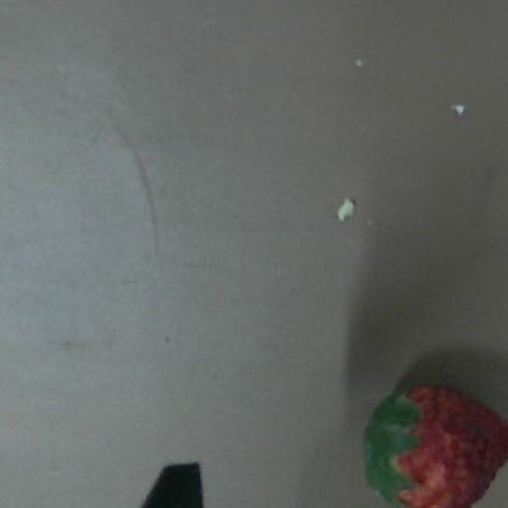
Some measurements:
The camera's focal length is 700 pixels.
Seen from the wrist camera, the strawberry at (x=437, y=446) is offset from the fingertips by 6 millimetres right.
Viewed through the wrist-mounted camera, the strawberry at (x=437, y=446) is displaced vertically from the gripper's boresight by 5 millimetres up.
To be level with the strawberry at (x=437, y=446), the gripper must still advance 6 millimetres.
